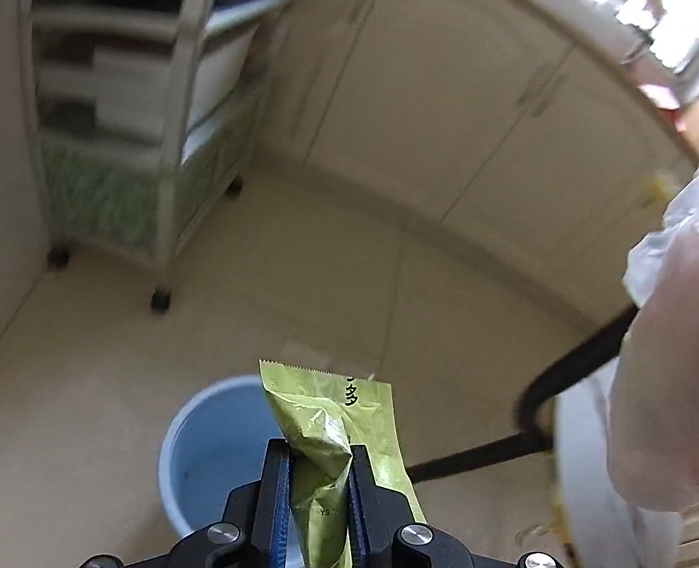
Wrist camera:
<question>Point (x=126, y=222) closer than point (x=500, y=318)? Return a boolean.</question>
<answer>true</answer>
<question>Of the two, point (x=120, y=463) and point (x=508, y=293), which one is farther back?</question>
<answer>point (x=508, y=293)</answer>
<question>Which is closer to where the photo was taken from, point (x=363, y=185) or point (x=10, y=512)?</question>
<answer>point (x=10, y=512)</answer>
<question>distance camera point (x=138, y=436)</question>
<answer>71.2 cm</answer>
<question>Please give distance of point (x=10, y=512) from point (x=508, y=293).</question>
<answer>156.5 cm</answer>
